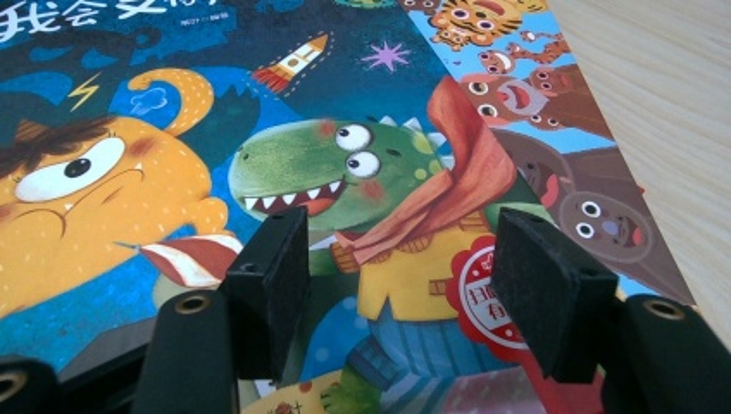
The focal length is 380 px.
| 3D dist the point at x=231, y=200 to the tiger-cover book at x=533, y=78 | 5.4 in |
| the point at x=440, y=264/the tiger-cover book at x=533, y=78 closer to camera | the point at x=440, y=264 |
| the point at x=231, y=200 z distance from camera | 5.0 in |
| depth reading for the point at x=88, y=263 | 4.5 in |
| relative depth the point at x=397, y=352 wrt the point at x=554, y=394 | 0.8 in |
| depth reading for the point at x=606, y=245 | 4.8 in |
